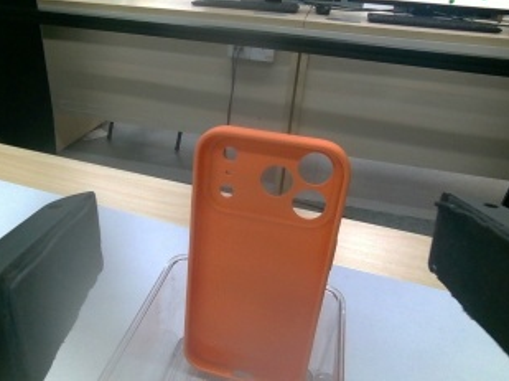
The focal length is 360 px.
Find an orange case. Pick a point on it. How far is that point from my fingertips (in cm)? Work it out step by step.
Where the fingertips would meet: at (261, 203), depth ≈ 11.2 cm
Orange case: at (261, 249), depth ≈ 19.4 cm
Forward = object depth - fingertip depth = 19.4 - 11.2 = 8.2 cm
Right of the fingertips ≈ 0.6 cm
Down from the fingertips ≈ 3.0 cm
Straight-line distance = √(forward² + right² + down²) = √(8.2² + 0.6² + 3.0²) = 8.8 cm
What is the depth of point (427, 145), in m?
1.353
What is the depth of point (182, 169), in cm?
182.0
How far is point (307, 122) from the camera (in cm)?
142.4
